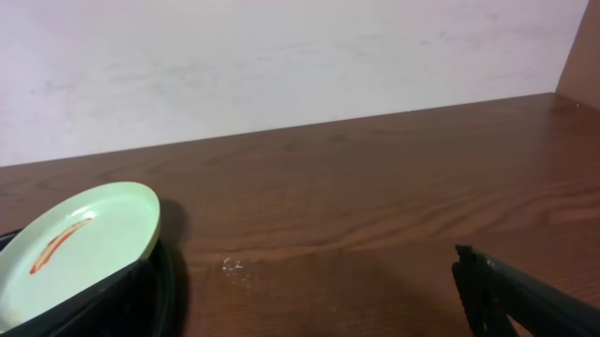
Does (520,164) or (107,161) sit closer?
(520,164)

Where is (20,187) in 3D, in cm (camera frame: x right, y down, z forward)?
(-49.4, 3.6, 53.7)

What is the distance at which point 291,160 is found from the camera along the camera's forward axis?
0.500 m

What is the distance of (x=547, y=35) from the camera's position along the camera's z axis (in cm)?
54.5

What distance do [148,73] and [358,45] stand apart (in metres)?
0.381

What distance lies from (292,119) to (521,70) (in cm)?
44.8

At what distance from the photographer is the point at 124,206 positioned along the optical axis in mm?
384

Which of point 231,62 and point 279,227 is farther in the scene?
point 231,62

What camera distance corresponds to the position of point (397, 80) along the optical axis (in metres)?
0.575

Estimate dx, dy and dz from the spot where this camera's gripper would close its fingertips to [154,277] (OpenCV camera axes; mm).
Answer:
(-47, 1, 4)

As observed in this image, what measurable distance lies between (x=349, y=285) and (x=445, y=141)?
1.042ft

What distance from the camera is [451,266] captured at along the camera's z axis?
0.287 m

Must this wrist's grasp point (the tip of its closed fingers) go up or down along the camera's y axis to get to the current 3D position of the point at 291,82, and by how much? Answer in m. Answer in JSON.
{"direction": "up", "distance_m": 0.193}

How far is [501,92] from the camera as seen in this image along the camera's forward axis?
59.7 cm

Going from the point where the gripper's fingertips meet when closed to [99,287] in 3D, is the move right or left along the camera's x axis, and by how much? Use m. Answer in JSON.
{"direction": "left", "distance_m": 0.049}

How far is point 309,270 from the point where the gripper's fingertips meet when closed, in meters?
0.222

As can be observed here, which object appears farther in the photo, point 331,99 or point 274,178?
point 331,99

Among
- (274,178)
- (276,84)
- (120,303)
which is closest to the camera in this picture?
(120,303)

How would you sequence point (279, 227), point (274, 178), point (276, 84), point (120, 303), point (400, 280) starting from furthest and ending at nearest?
point (276, 84) > point (274, 178) > point (279, 227) > point (400, 280) > point (120, 303)

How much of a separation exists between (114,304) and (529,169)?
47.9 cm

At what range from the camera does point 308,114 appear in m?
0.602

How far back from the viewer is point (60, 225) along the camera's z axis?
1.218 feet

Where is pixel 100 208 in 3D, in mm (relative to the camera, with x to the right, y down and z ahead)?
(-252, 53, 386)

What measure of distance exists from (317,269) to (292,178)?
0.566ft

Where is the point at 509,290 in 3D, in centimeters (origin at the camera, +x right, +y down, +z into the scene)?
(4.7, 2.8, 6.7)

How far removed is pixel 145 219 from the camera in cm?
35.5

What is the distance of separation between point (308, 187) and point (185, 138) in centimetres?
32.0
